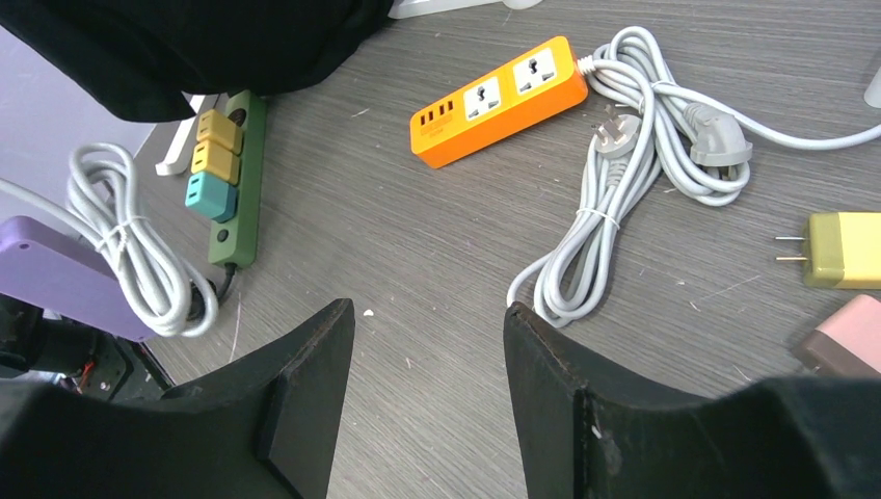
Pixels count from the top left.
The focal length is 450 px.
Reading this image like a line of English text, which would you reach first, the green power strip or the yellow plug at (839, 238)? the green power strip
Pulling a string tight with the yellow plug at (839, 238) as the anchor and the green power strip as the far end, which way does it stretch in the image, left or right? left
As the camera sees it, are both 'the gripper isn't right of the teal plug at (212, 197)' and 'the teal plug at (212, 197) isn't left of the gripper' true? no
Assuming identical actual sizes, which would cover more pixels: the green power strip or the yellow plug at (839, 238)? the yellow plug
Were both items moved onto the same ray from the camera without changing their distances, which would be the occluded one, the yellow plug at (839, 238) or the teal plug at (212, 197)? the teal plug
